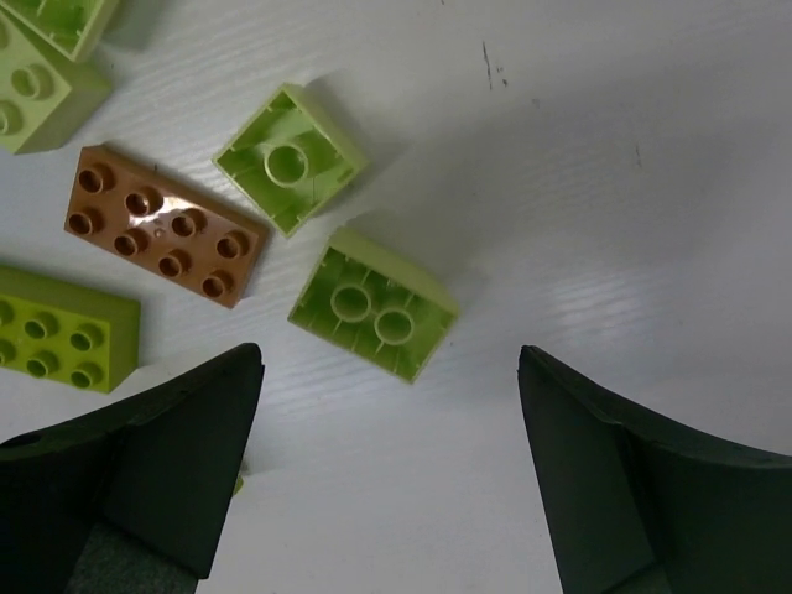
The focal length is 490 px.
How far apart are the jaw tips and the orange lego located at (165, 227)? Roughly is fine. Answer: 9 cm
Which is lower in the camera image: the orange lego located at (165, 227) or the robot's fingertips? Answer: the robot's fingertips
